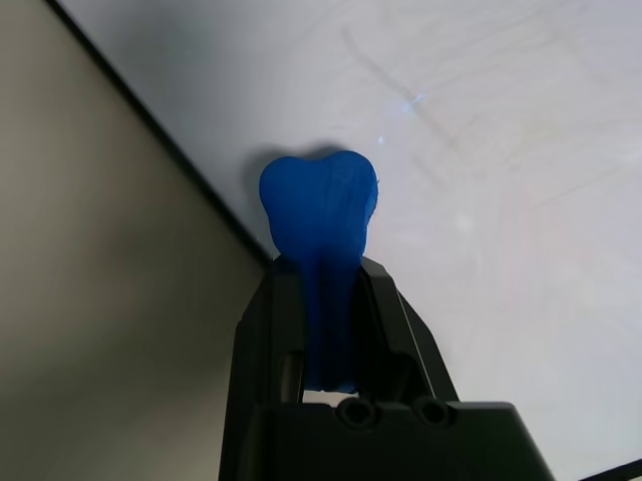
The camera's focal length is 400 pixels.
The estimated distance from the eraser at 318,215 to point 269,37 is 3 in.
Measured from the camera, the eraser at 318,215 is 5 in away.
Point 285,249 has a depth from the camera of 5 in.
The z-distance from the camera to point 343,448 is 2 in.
Of the pair point 238,418 and point 380,243, the one farther out is point 380,243.
From the viewpoint of this photo, point 269,37 is 5 in away.
